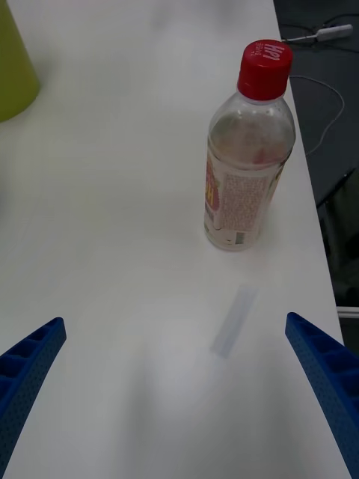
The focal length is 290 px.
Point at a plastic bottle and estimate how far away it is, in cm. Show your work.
Location: (247, 161)
Edges: (209, 128), (286, 159)
Size in pixels = sqrt((286 - 209)**2 + (159 - 128)**2) = 83 px
True size ~ 6.3 cm
Distance from the camera = focal length * true size / size in pixels = 290 * 6.3 / 83 = 22.0 cm
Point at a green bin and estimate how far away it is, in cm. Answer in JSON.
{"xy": [13, 68], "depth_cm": 43.7}
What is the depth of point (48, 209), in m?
0.39
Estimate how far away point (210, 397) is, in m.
0.28
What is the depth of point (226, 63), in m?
0.51
